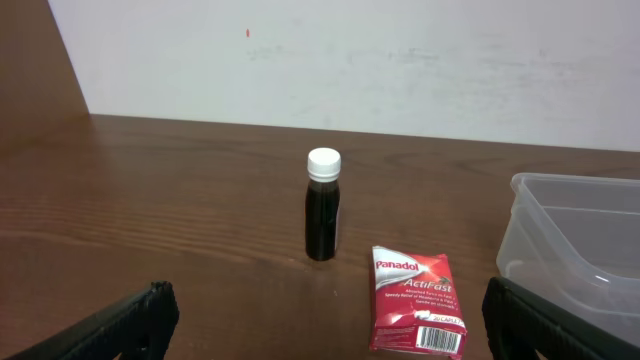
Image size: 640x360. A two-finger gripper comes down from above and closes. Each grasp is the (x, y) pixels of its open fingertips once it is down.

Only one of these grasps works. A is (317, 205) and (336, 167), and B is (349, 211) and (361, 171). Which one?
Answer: A

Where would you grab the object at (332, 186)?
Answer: [[297, 185], [351, 186]]

